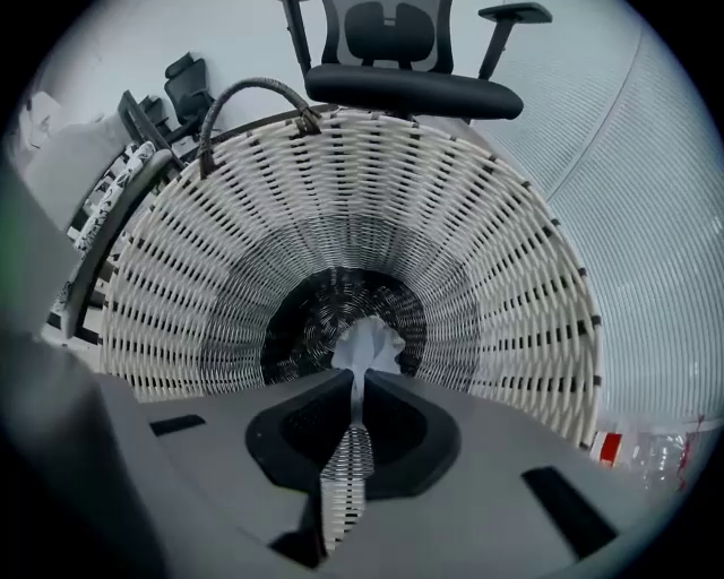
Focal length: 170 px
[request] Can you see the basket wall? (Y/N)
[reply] Y
